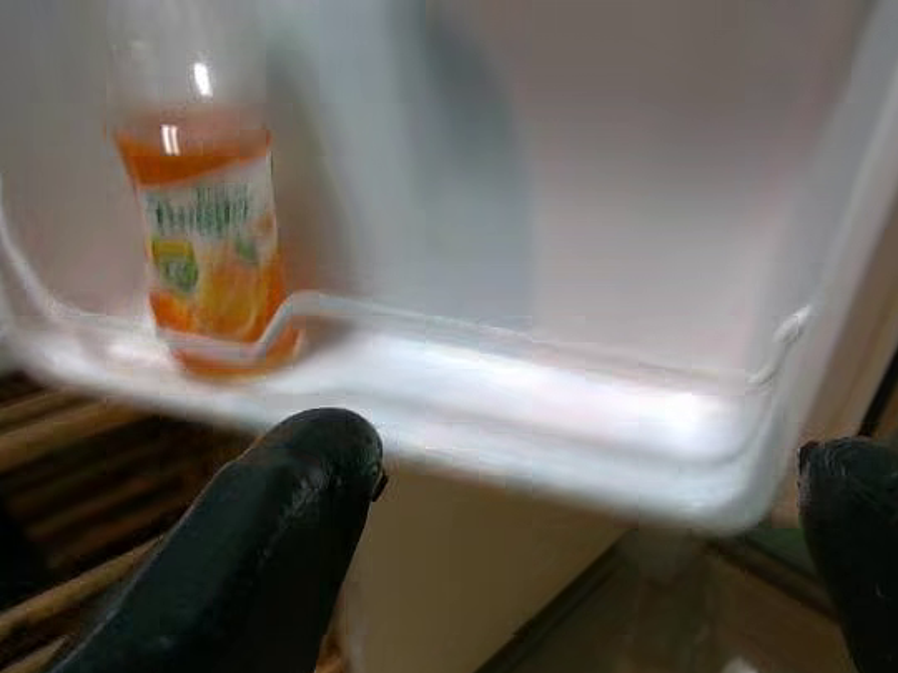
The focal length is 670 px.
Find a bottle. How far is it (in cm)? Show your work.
Location: (190, 130)
Endpoints: (128, 174), (270, 160)
Size in pixels = sqrt((270 - 128)^2 + (174 - 160)^2) = 143 px
Real size: about 4.6 cm
Distance from the camera = focal length * real size / size in pixels = 670 * 4.6 / 143 = 21.6 cm
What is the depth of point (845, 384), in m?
0.20
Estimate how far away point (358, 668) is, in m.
0.66
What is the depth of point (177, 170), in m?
0.22
